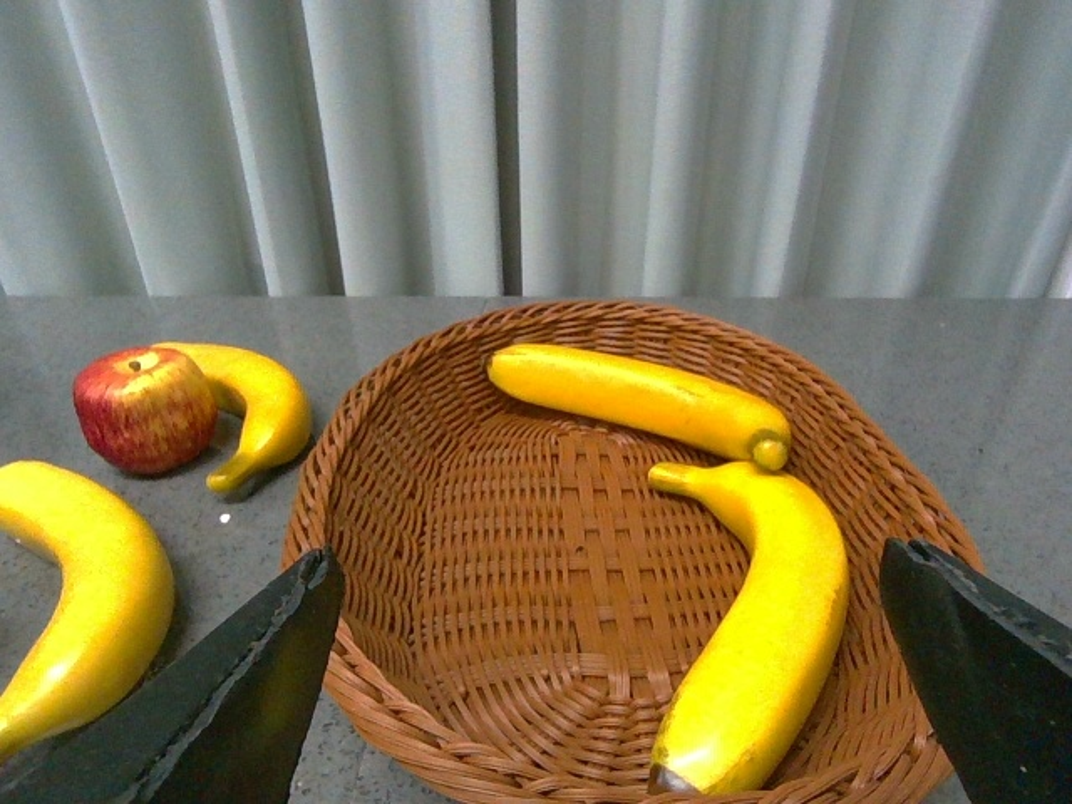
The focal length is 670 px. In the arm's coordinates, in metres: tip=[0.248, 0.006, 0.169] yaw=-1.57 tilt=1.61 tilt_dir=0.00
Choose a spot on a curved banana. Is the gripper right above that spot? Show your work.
Curved banana: pixel (764, 637)
Where the gripper would land: below the picture
Error right in the picture ≈ 0.069 m
Error up in the picture ≈ 0.089 m
Picture right, in the arm's axes = (cos(yaw), sin(yaw)) = (cos(-1.57), sin(-1.57)) = (0.001, -1.000)
Picture up, in the arm's axes = (-sin(yaw), cos(yaw)) = (1.000, 0.001)
Move = error right * picture right + error up * picture up = 0.069 * (0.001, -1.000) + 0.089 * (1.000, 0.001) = (0.089, -0.069) m
Goal = tip + move = (0.248, 0.006) + (0.089, -0.069) = (0.337, -0.063) m
Distance to move = sqrt(0.089^2 + (-0.069)^2) = 0.113 m
Lined up (within 0.02 m)? 0.113 >= 0.02, so no
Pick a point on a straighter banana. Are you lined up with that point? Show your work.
Straighter banana: pixel (637, 397)
Where the gripper would land: below the picture
Error right in the picture ≈ 0.047 m
Error up in the picture ≈ 0.262 m
Picture right, in the arm's axes = (cos(yaw), sin(yaw)) = (cos(-1.57), sin(-1.57)) = (0.001, -1.000)
Picture up, in the arm's axes = (-sin(yaw), cos(yaw)) = (1.000, 0.001)
Move = error right * picture right + error up * picture up = 0.047 * (0.001, -1.000) + 0.262 * (1.000, 0.001) = (0.262, -0.047) m
Goal = tip + move = (0.248, 0.006) + (0.262, -0.047) = (0.510, -0.041) m
Distance to move = sqrt(0.262^2 + (-0.047)^2) = 0.266 m
Lined up (within 0.02 m)? 0.266 >= 0.02, so no
